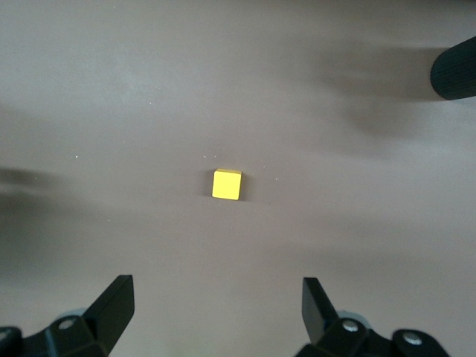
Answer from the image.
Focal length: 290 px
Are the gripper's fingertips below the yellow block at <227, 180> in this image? Yes.
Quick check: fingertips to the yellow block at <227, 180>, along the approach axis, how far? Approximately 38.0 cm.
